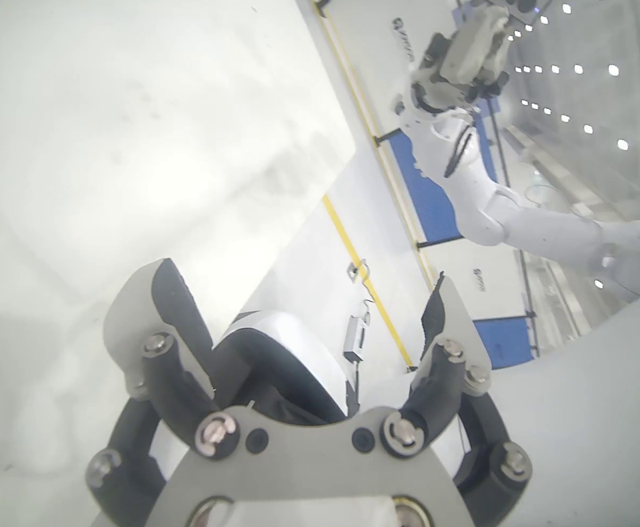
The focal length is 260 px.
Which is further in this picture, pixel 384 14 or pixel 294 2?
pixel 384 14

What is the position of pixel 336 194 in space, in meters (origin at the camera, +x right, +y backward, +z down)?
(0.129, -1.952, -0.526)

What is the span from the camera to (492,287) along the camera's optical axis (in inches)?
132.13

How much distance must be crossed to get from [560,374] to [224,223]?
0.464 metres

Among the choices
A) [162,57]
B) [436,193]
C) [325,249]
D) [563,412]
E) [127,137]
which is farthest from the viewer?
[436,193]

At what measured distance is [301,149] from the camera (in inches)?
18.24

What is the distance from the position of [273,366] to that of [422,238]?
310.7 centimetres

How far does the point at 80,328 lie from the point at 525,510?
1.660ft

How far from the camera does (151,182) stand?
0.227 m

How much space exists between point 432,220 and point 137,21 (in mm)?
3388

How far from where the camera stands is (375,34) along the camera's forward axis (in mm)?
2364

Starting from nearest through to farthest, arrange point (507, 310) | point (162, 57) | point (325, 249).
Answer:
1. point (162, 57)
2. point (325, 249)
3. point (507, 310)

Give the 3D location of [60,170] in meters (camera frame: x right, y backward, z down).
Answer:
(-0.187, -0.171, -0.067)

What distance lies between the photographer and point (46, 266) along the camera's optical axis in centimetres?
15.7

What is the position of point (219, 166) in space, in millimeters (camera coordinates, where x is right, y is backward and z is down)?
(-118, -297, -114)

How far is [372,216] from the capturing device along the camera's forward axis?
8.009ft

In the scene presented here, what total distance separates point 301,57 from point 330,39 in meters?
2.727

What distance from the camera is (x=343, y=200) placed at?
202.4cm

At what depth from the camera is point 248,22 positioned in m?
0.390

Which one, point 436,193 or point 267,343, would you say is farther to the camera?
point 436,193

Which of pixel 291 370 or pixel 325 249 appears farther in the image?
pixel 325 249

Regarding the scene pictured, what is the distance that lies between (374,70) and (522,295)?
326.9cm

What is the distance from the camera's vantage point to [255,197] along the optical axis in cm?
34.1
